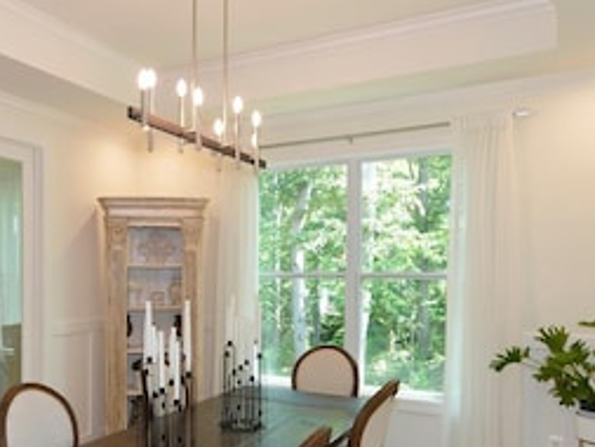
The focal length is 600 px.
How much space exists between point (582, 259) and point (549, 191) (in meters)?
0.47

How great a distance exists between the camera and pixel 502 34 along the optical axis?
3.88 meters

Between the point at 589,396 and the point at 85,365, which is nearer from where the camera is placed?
the point at 589,396

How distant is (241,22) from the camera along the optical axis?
3815 millimetres

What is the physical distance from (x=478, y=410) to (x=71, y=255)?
3016 mm

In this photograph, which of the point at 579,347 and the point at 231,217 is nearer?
the point at 579,347

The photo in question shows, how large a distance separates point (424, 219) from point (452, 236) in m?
0.30

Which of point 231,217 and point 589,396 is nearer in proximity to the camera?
point 589,396

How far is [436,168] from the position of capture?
15.1 feet

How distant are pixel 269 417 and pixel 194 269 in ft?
5.75

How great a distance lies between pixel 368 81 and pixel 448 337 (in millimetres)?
1745

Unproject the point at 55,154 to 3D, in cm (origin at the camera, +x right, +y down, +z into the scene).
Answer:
(-179, -51, 423)

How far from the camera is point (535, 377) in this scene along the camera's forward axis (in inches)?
151

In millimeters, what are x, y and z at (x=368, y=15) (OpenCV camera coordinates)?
(342, -1175, 3873)

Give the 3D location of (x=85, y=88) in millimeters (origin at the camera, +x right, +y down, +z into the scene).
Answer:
(-1387, -862, 3813)

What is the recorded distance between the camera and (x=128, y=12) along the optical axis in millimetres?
3547

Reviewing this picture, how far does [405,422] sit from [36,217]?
9.88 feet

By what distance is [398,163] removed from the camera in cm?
468

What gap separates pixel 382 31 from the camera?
13.3ft

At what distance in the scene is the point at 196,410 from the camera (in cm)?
303

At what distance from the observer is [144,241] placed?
459cm
